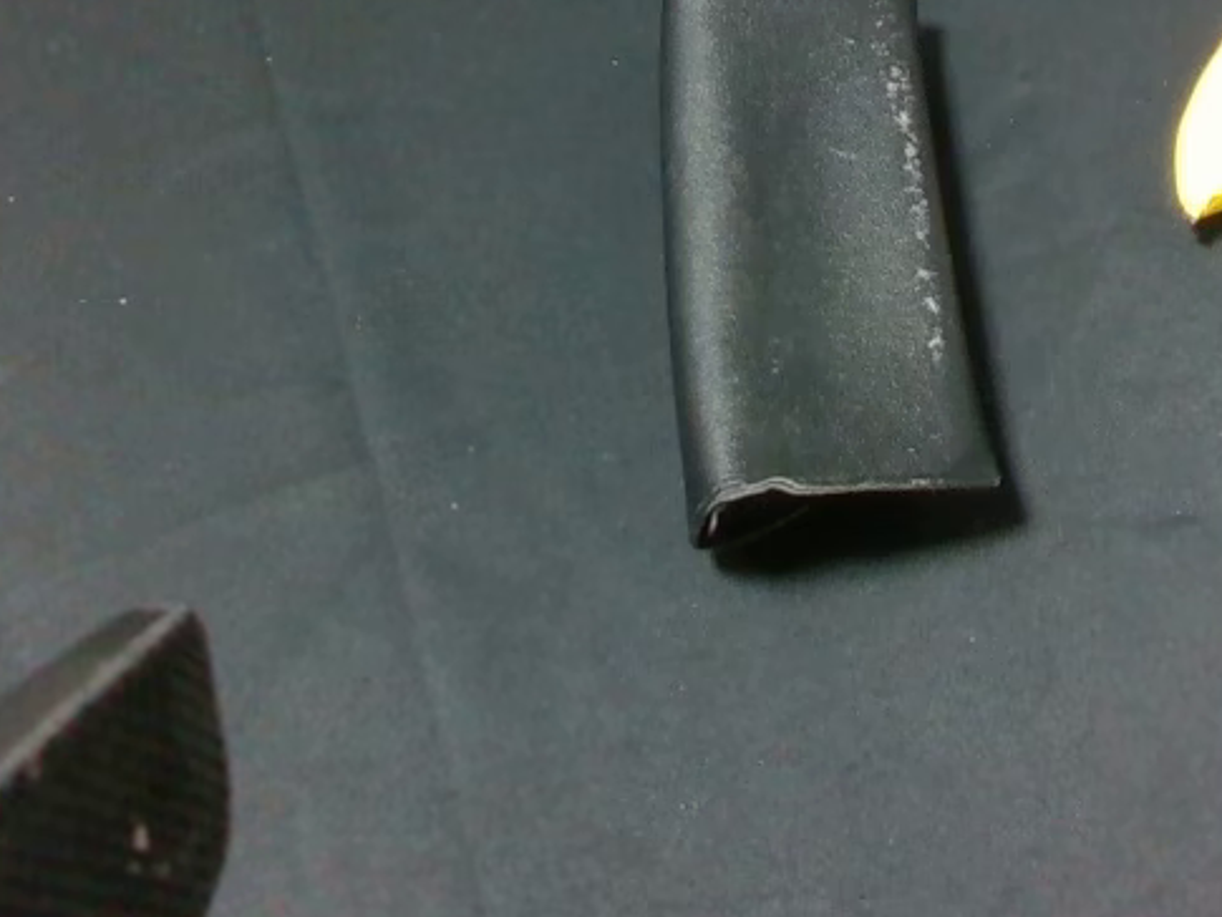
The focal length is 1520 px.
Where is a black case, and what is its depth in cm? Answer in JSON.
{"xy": [822, 353], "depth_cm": 36.5}
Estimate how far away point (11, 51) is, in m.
0.451
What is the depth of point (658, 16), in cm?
45.8
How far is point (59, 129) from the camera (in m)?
0.437
